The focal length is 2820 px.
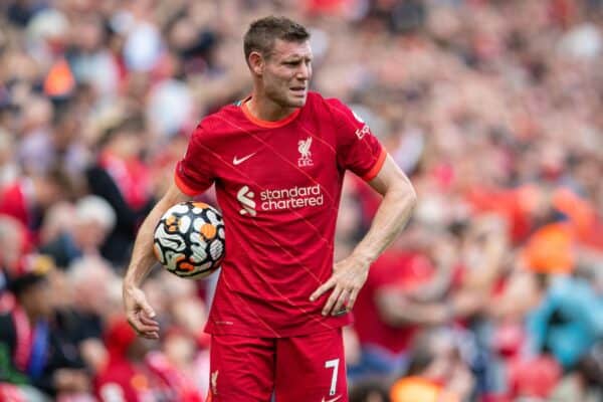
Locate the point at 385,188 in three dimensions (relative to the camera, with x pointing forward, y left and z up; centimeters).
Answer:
(1507, -45, 7)

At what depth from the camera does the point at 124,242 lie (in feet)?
77.9

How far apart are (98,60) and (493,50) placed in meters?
16.6

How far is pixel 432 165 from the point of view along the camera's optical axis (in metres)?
32.5

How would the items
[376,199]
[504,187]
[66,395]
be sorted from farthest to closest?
1. [504,187]
2. [376,199]
3. [66,395]

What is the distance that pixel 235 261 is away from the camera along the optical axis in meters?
15.0

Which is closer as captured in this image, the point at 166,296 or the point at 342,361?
the point at 342,361

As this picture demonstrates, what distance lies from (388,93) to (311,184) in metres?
20.4

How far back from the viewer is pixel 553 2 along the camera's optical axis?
2009 inches

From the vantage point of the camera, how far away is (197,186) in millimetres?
15352

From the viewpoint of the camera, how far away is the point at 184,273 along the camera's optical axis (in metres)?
15.0

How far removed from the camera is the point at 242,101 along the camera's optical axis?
50.0ft

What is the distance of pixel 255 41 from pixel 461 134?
2095cm

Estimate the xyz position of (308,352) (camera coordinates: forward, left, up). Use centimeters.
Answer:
(1490, -3, -80)

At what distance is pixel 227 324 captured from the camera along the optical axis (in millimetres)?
14953

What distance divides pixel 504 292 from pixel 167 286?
528 centimetres

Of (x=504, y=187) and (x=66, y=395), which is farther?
(x=504, y=187)

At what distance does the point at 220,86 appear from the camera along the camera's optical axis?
98.5ft

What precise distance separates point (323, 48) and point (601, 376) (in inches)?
523

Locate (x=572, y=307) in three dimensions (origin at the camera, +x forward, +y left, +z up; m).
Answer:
(26.66, -2.56, -1.00)

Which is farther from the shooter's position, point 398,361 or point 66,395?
point 398,361

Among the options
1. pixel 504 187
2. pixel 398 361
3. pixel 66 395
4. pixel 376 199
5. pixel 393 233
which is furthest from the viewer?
pixel 504 187

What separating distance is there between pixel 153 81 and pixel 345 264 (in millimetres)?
15168
